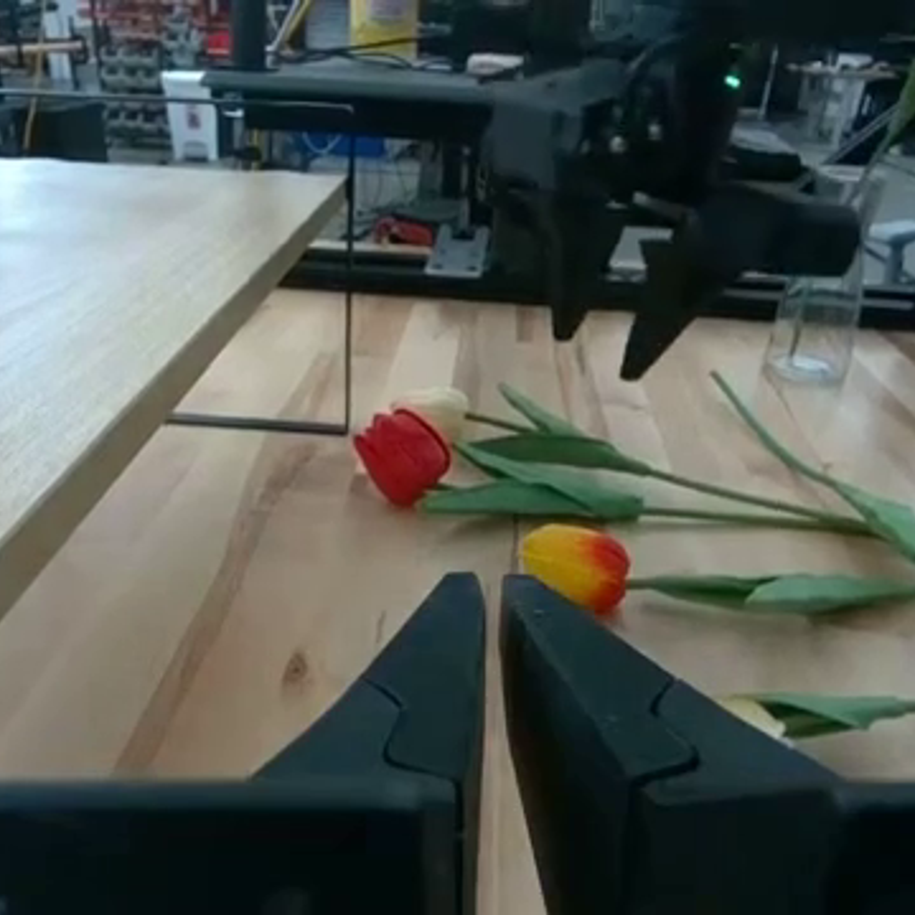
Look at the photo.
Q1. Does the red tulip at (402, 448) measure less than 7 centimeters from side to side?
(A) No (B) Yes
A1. (B)

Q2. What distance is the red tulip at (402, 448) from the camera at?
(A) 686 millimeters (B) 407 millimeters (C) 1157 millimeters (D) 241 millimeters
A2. (B)

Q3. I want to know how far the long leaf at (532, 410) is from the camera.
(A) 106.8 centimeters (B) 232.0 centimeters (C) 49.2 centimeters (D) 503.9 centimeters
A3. (C)

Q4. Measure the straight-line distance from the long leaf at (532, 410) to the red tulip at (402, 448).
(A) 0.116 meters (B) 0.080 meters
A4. (A)

